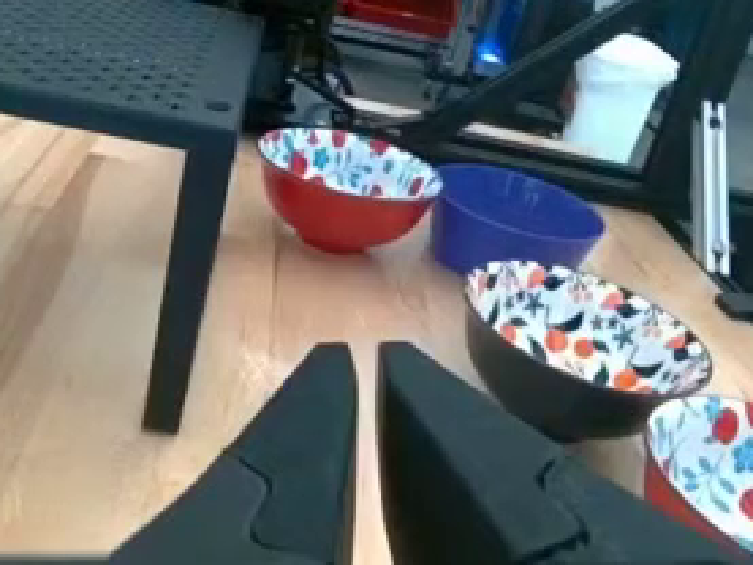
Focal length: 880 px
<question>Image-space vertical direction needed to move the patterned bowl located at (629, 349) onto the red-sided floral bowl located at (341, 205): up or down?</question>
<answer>up</answer>
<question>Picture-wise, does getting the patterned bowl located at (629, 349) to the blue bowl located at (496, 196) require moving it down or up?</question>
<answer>up</answer>
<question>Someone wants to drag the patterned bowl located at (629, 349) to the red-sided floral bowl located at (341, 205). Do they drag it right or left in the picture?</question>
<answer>left</answer>
